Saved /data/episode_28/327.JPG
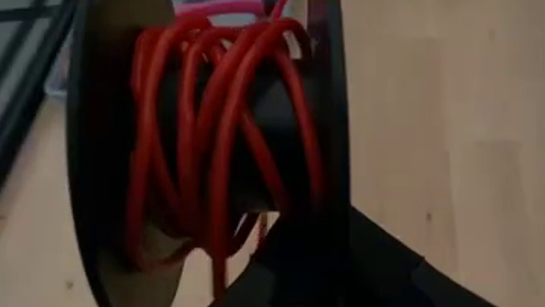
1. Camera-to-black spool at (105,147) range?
9.6 centimetres
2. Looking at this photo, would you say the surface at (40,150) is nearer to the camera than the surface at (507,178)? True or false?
false
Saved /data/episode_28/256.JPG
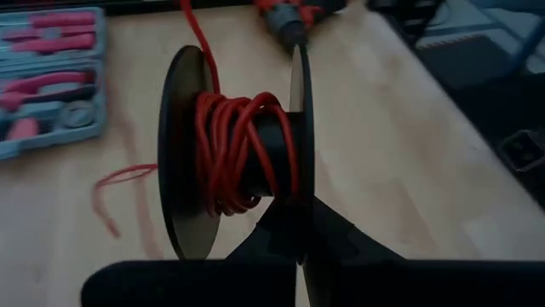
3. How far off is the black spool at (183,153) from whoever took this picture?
9.8 centimetres
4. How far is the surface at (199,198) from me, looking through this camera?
10.7 centimetres
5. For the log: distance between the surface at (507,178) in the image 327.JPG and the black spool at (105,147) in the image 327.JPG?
29.0 centimetres
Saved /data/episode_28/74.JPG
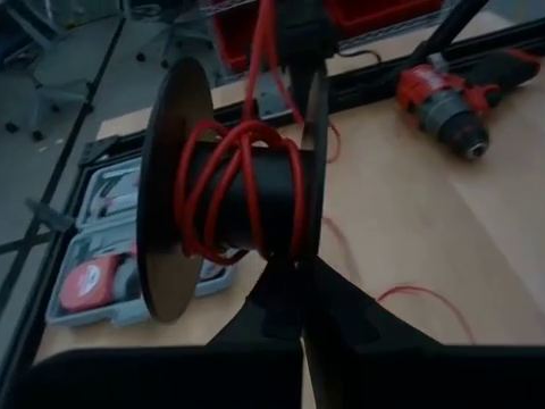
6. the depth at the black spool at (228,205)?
10.8 centimetres
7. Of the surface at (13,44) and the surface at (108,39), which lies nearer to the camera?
the surface at (13,44)
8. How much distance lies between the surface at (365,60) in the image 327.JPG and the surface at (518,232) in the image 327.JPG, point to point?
17.6 centimetres
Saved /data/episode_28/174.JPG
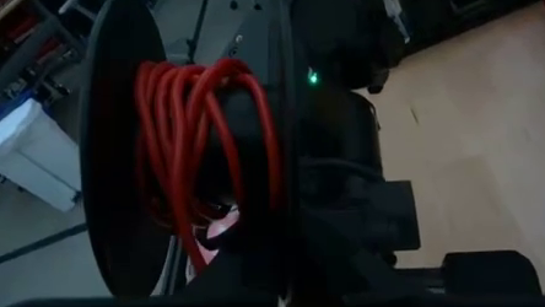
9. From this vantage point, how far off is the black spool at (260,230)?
8.2 centimetres
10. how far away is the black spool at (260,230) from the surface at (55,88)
445.4 centimetres
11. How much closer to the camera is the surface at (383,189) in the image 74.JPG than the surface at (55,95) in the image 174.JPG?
352.3 centimetres
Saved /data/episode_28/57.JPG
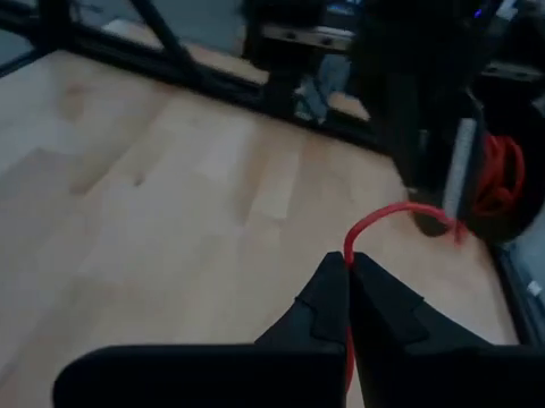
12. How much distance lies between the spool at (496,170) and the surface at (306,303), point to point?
12.0 centimetres
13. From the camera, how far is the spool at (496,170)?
14.5 centimetres
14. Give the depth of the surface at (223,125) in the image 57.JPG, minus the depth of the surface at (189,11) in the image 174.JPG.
-323.2 centimetres
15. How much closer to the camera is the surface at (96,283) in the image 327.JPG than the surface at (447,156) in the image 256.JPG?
28.2 centimetres
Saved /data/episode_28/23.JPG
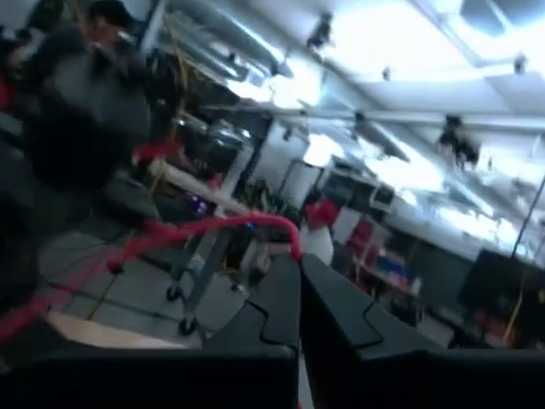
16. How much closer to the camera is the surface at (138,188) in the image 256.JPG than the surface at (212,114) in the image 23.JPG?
452.3 centimetres
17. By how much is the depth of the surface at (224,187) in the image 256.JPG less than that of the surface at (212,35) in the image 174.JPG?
301.1 centimetres
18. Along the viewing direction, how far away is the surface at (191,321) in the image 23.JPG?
264.7 centimetres
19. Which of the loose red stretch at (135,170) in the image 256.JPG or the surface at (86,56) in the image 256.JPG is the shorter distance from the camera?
the loose red stretch at (135,170) in the image 256.JPG
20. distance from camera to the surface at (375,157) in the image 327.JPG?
34.6 centimetres
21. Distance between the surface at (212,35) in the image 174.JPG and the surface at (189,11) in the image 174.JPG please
88.6 centimetres
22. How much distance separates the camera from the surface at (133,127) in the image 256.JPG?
35.5 centimetres
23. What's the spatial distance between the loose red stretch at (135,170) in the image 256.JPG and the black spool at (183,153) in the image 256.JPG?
26.3 centimetres
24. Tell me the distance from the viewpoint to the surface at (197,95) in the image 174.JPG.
9.7 centimetres
